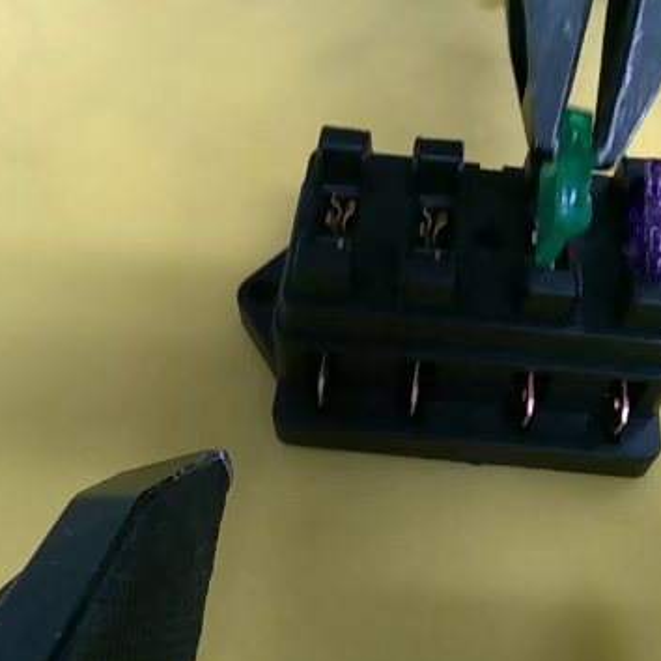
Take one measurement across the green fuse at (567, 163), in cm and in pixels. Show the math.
Real span ≈ 1.9 cm
Edge pixels: (561, 250), (571, 108)
Span in the image = √((571 − 561)² + (250 − 108)²) = 142 px
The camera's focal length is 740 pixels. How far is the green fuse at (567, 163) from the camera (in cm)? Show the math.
Depth = focal length × real span ÷ span in the image = 740 × 1.9 ÷ 142 = 9.9 cm
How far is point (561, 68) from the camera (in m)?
0.094
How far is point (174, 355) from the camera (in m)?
0.130
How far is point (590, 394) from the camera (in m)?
0.115
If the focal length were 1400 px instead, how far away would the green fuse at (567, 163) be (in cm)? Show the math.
Depth = focal length × real span ÷ span in the image = 1400 × 1.9 ÷ 142 = 18.7 cm
